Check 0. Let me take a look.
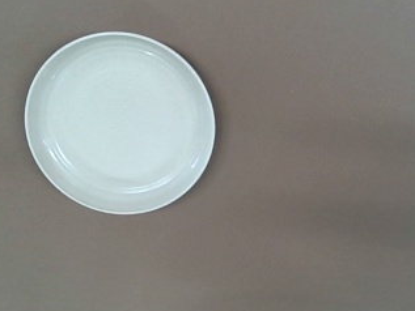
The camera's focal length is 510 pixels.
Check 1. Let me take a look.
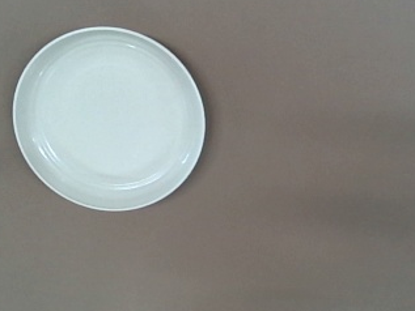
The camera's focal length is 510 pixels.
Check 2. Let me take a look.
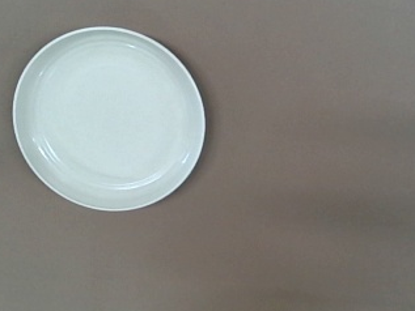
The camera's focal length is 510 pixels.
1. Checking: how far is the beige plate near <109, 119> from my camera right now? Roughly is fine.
around 0.55 m
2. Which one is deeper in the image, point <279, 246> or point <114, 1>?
point <279, 246>
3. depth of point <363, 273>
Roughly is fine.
around 0.61 m
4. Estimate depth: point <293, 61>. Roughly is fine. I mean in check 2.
around 0.53 m
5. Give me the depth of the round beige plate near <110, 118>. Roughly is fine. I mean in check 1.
around 0.55 m
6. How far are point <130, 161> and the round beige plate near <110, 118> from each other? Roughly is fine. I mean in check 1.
around 0.05 m
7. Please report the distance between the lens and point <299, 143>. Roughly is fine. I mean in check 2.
around 0.56 m
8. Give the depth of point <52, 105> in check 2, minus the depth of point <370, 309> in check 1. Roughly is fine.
-0.08 m
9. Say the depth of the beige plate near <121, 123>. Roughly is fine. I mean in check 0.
around 0.55 m
